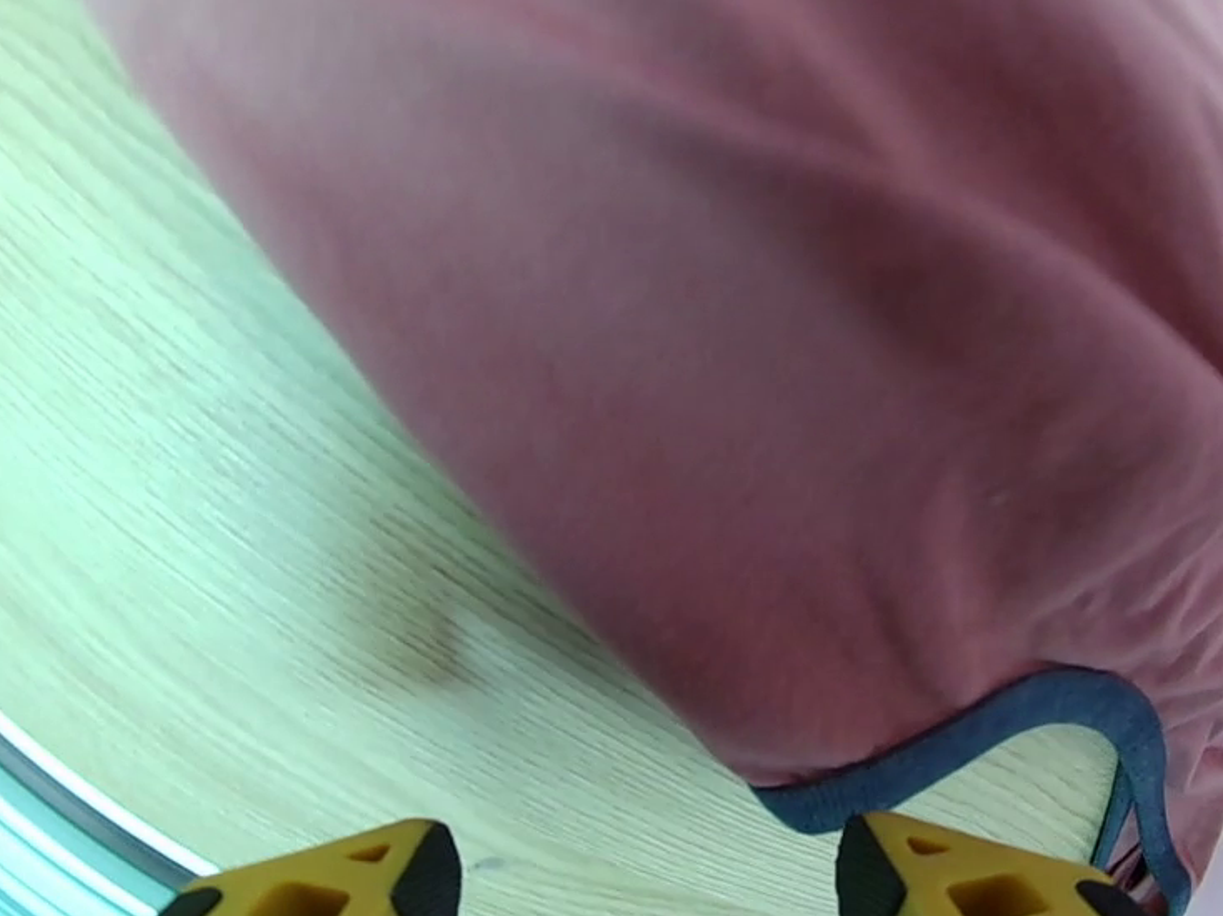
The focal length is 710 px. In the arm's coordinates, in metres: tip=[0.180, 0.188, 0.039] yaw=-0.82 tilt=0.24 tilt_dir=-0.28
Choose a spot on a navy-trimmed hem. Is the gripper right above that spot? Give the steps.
Navy-trimmed hem: at (968, 740)
Where the gripper would land: (610, 718)
Offset right in the picture ≈ 0.081 m
Offset up in the picture ≈ -0.021 m
Picture right, in the arm's axes = (cos(yaw), sin(yaw)) = (cos(-0.82), sin(-0.82)) = (0.682, -0.731)
Picture up, in the arm's axes = (-sin(yaw), cos(yaw)) = (0.731, 0.682)
Move = offset right × picture right + offset up × picture up = 0.081 × (0.682, -0.731) + (-0.021) × (0.731, 0.682) = (0.040, -0.074) m
Goal = tip + move = (0.180, 0.188) + (0.040, -0.074) = (0.220, 0.114) m
Length of the move = √(0.040² + (-0.074)²) = 0.084 m
Lined up (within 0.02 m)? 0.084 ≥ 0.02, so no
